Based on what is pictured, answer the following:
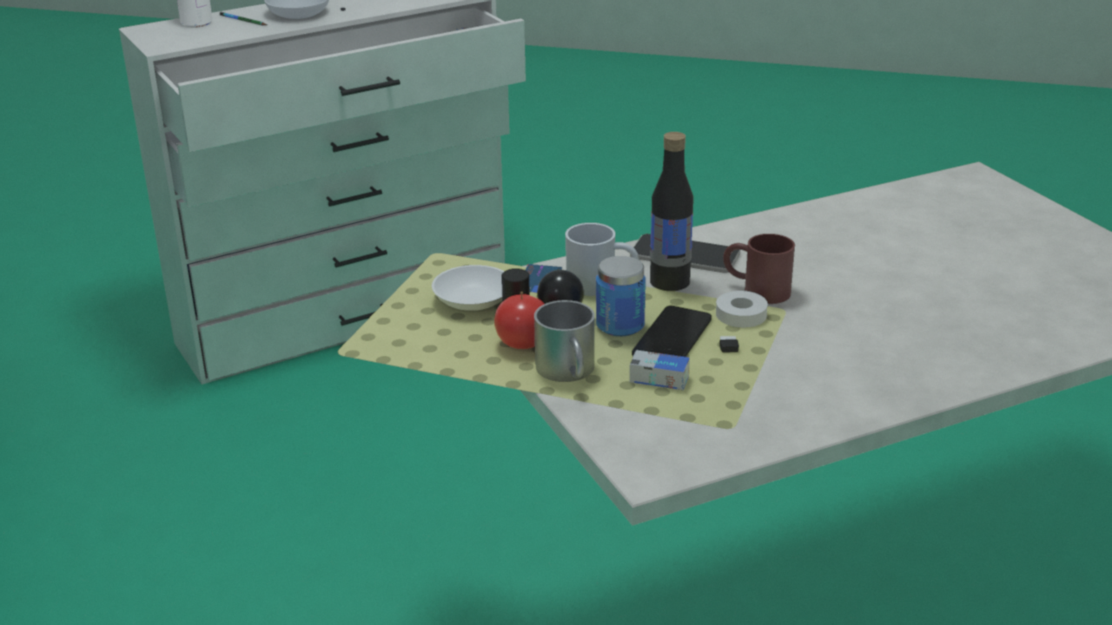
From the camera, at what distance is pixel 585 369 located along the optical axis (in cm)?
178.0

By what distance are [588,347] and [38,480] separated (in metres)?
1.361

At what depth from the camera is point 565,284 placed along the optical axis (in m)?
1.887

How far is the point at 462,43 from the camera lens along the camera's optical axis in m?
2.697

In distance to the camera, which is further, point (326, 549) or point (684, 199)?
point (326, 549)

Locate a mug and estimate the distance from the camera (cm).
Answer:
[565, 340], 174.6 cm

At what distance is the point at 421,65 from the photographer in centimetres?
267.2

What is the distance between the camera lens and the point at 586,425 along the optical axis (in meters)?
1.690

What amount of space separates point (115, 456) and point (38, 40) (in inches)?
109.14

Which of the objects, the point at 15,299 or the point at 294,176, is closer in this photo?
the point at 294,176

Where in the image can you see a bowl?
(469, 286)

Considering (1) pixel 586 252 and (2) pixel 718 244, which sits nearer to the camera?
(1) pixel 586 252

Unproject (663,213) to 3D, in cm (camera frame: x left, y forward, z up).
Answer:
(-15.2, 193.0, 14.0)

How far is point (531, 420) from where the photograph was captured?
108.85 inches

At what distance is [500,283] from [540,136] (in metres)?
2.145

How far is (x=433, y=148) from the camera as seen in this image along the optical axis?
2.858 meters

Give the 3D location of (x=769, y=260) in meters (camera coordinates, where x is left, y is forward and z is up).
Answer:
(-0.301, 1.917, 0.073)

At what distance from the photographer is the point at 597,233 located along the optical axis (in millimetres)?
2003

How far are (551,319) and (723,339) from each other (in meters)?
0.237
